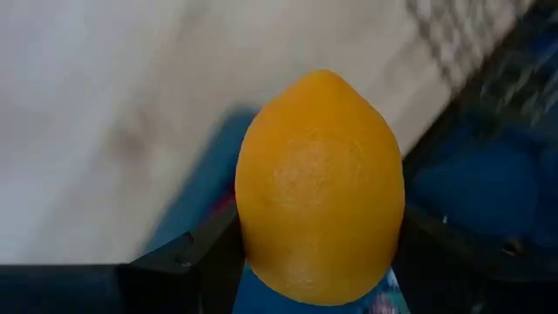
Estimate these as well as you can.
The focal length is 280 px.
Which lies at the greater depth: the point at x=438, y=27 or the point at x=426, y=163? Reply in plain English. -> Probably the point at x=426, y=163.
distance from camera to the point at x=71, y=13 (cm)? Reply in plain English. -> Roughly 14.3 centimeters.
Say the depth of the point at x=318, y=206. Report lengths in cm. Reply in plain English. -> Around 8.1 centimeters.
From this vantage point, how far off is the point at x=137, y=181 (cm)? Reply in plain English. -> I'd say 19.6 centimeters.
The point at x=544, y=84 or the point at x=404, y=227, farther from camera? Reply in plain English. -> The point at x=544, y=84 is the farther one.
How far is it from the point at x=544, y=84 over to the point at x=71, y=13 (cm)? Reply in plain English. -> Roughly 35.2 centimeters.
